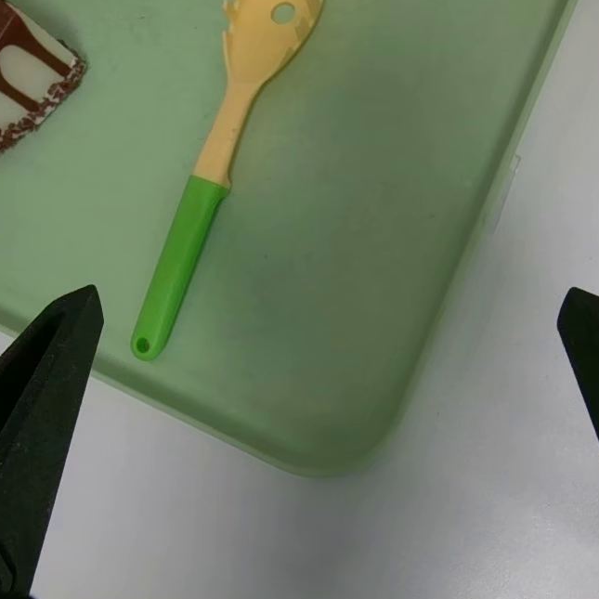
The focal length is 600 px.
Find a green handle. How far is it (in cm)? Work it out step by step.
Location: (202, 197)
Endpoints: (138, 358), (210, 181)
Size in the image = √((210 - 138)² + (358 - 181)²) = 191 px
Actual size ≈ 7.7 cm
Depth = focal length · actual size / size in the image = 600 · 7.7 / 191 = 24.2 cm
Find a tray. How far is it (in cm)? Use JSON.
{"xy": [388, 118], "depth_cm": 23.4}
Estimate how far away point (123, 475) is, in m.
0.26
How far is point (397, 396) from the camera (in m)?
0.23
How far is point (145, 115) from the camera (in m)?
0.26
